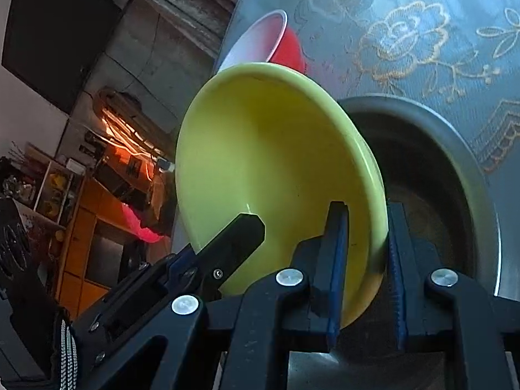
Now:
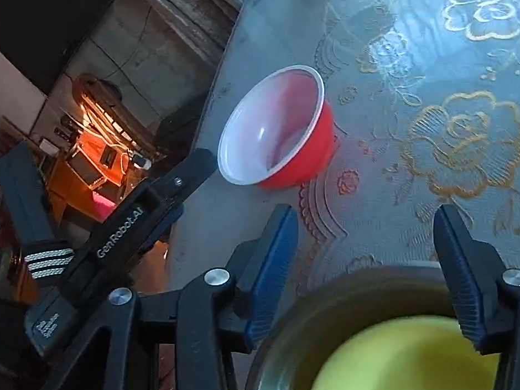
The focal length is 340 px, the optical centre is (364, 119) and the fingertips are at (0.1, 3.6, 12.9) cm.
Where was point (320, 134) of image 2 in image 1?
[285, 56]
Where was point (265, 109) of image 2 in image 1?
[249, 54]
